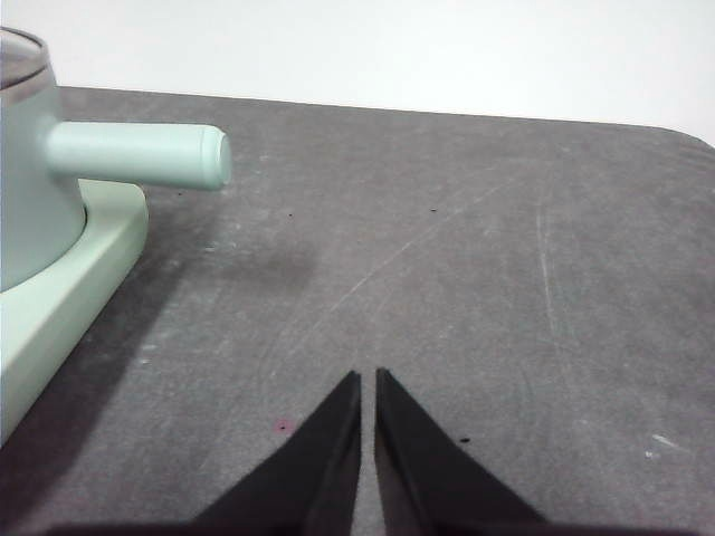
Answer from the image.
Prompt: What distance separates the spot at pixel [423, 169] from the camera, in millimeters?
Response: Roughly 521 mm.

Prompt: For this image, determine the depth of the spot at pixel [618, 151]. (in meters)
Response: It's about 0.603 m away.

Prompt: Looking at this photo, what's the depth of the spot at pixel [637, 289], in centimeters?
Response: It's about 36.6 cm away.

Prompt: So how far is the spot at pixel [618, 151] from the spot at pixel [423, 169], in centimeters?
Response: ~25.6 cm

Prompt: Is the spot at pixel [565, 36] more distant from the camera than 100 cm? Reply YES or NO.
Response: NO

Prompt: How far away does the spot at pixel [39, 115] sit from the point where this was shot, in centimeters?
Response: That's 22.9 cm.

